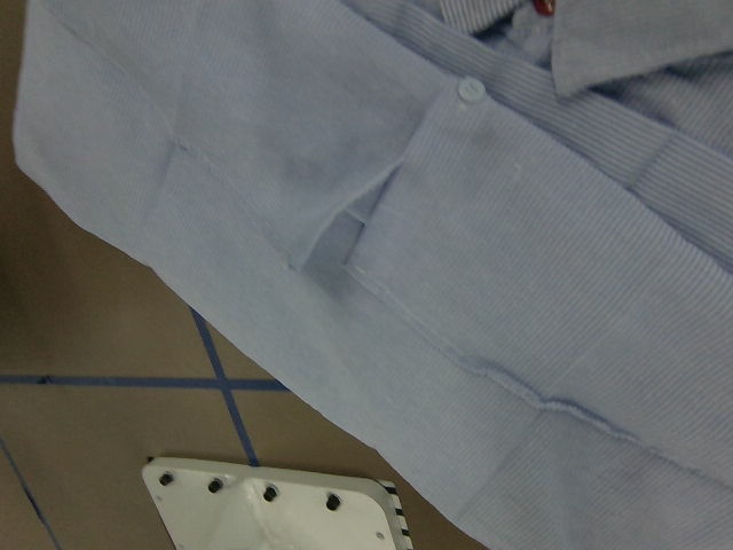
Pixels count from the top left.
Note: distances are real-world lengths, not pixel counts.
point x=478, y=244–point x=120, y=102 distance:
9.4 in
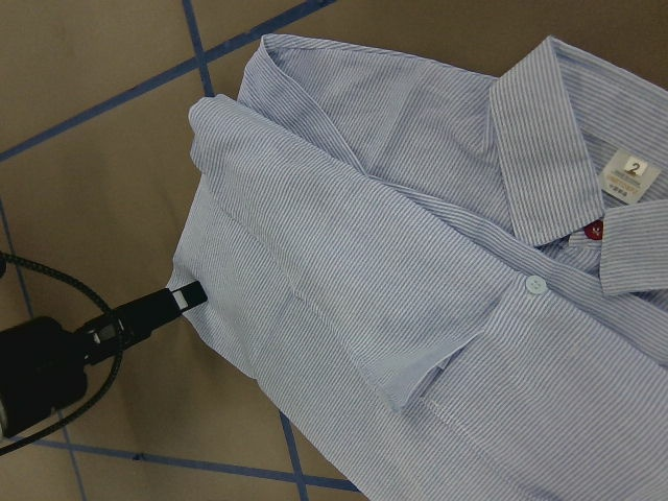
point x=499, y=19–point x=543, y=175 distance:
3.9 in
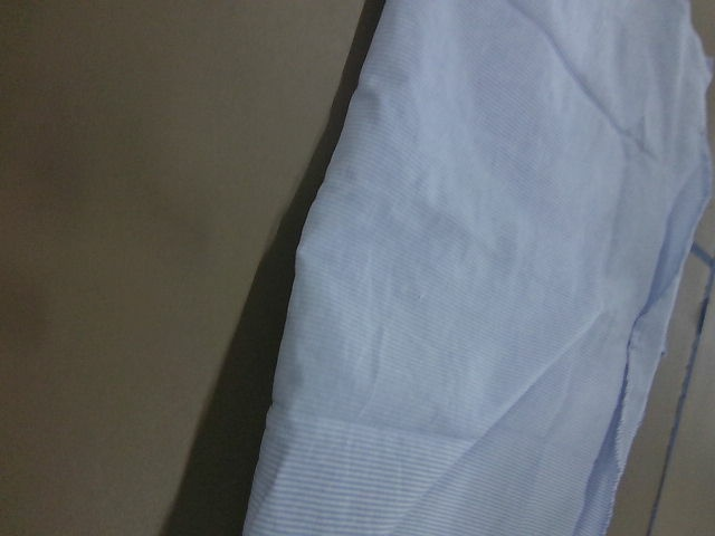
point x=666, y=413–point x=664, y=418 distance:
0.2 in
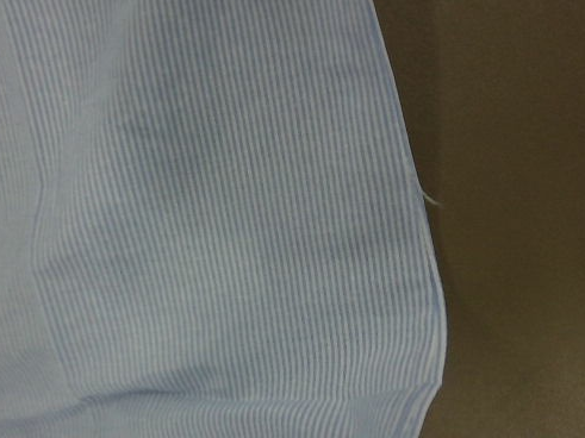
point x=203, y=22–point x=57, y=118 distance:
2.6 in
